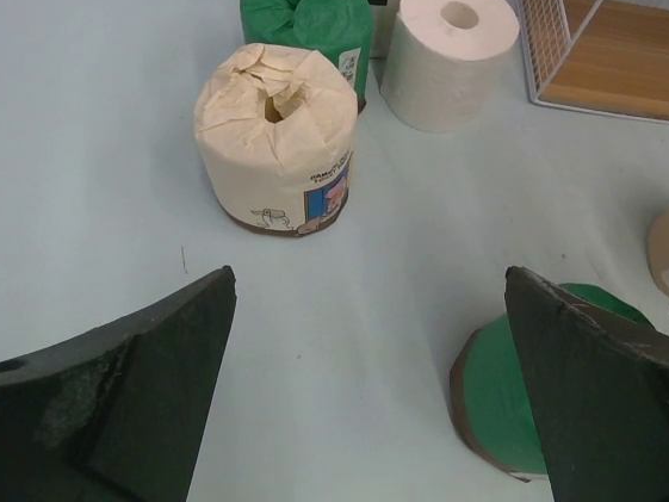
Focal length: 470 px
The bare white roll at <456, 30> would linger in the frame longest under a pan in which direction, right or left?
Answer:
right
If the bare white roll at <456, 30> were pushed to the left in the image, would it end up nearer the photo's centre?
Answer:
yes
